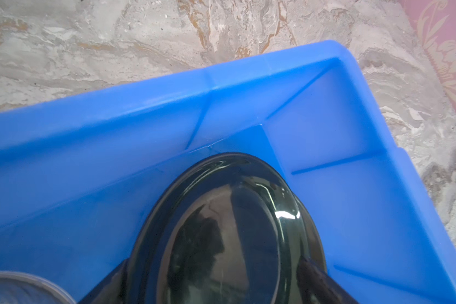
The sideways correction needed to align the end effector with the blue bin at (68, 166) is 6.8 cm left.
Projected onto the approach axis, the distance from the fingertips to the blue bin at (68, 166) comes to 1.2 cm.
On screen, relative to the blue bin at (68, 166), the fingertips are lower.
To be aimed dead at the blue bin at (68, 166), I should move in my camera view up.
